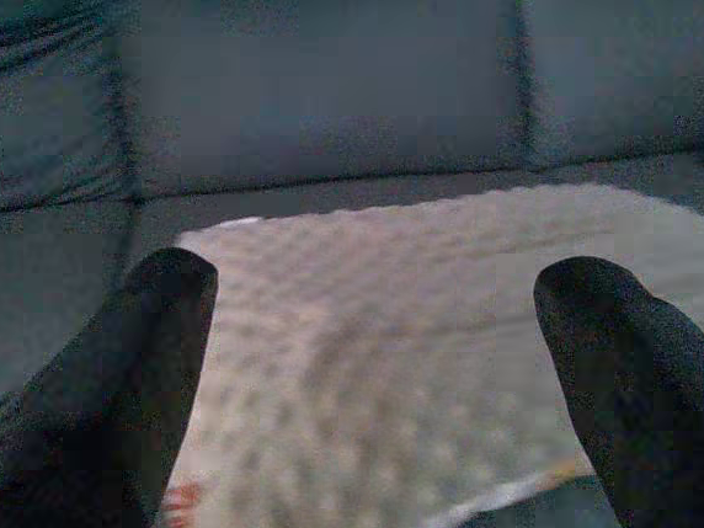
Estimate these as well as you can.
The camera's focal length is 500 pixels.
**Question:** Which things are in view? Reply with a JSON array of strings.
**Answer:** ["dark blue-grey sofa", "pale textured fabric item", "two black gripper fingers"]

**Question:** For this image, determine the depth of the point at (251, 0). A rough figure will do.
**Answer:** 59 cm

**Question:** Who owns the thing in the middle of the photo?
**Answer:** I can't tell who owns it from the photo.

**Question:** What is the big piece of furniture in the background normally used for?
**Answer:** Sitting or lounging on

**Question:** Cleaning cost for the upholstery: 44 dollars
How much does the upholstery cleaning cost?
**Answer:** 44 dollars

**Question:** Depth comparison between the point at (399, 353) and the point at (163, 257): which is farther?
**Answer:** the point at (399, 353)

